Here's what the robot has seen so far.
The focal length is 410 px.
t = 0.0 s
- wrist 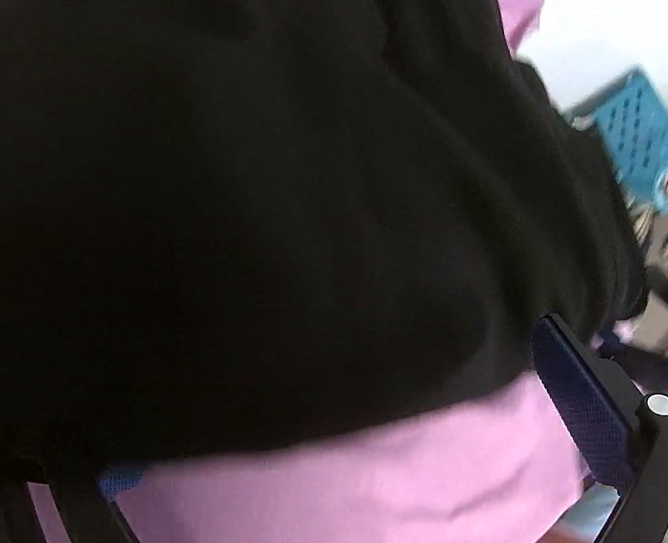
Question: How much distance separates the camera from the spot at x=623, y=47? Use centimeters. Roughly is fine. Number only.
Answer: 52

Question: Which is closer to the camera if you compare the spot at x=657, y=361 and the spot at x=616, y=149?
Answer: spot at x=657, y=361

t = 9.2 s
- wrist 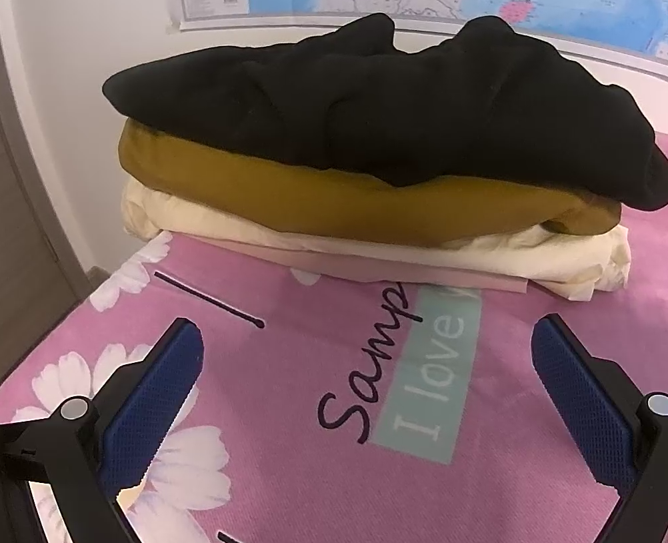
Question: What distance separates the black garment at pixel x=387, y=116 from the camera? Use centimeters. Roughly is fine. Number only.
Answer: 22

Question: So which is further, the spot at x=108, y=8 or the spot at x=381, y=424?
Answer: spot at x=108, y=8

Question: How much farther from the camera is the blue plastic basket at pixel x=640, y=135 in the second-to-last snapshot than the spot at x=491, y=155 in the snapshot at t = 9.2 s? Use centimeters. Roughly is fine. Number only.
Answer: 41

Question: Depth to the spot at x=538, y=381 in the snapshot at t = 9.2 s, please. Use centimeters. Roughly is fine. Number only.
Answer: 24

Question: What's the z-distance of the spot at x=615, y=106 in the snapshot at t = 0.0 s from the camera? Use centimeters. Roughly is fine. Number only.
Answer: 66

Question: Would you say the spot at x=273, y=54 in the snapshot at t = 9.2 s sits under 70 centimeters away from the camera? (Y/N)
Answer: Y.

